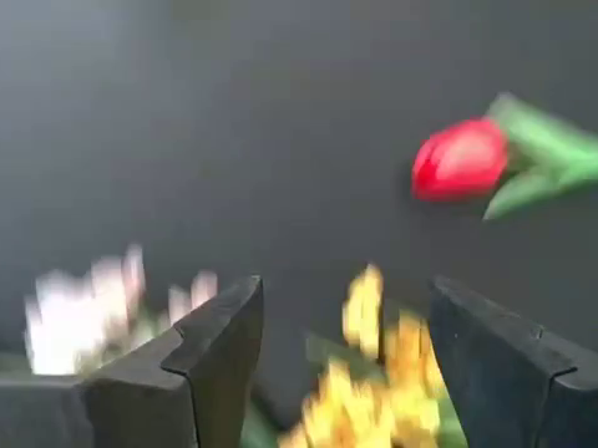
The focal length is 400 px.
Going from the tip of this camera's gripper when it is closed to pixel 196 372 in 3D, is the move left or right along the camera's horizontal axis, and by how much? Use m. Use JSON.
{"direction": "left", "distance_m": 0.029}

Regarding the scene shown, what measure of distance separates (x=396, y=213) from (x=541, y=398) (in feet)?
0.61

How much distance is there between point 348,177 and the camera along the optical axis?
243mm

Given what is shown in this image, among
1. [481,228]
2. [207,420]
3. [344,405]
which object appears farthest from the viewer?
[481,228]

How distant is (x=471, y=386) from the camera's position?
8.0 centimetres

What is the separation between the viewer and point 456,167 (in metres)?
0.21

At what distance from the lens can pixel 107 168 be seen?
0.25 m

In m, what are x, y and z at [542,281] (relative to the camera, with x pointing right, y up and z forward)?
(0.147, -0.035, 0.237)

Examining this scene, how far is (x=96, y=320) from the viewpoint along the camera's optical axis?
23.6 cm

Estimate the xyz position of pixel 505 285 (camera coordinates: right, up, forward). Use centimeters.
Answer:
(12.4, -3.7, 23.7)

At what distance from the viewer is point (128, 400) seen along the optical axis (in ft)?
0.14

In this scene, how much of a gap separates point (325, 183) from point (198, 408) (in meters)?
0.19

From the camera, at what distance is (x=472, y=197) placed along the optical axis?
0.24 meters

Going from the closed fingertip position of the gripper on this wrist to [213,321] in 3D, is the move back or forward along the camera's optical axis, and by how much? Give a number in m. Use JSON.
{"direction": "back", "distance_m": 0.032}

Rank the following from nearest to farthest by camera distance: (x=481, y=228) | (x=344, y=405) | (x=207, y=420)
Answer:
(x=207, y=420) → (x=344, y=405) → (x=481, y=228)

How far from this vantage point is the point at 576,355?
6.3 cm

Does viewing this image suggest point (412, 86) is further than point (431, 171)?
Yes

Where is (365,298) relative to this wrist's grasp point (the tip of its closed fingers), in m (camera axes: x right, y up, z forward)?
(0.026, -0.024, 0.129)

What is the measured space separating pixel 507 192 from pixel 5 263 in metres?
0.31

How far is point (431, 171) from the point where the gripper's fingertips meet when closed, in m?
0.13

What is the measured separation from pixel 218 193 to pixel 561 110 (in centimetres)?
21.4

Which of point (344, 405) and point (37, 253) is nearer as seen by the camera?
point (344, 405)

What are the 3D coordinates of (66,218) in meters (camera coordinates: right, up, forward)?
(-0.141, 0.003, 0.248)

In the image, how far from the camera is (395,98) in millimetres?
243

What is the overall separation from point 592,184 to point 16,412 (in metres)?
0.29

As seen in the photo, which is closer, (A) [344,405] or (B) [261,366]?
(A) [344,405]

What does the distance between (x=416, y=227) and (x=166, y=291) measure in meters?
0.15
